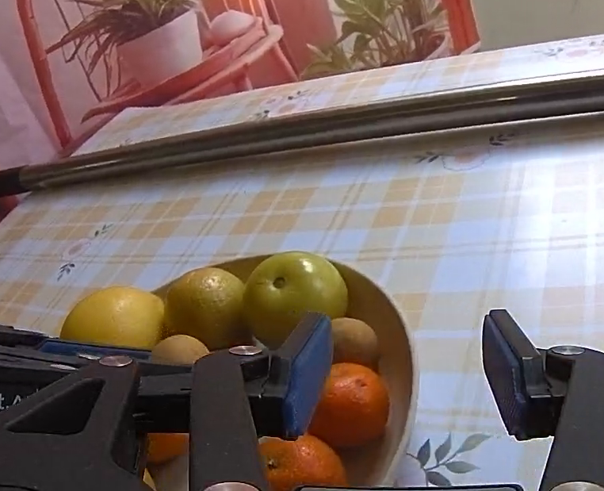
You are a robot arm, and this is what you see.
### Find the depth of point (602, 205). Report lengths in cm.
27.9 cm

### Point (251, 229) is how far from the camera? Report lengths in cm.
39.6 cm

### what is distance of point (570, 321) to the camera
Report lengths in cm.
23.3 cm

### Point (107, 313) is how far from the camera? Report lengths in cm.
27.5 cm

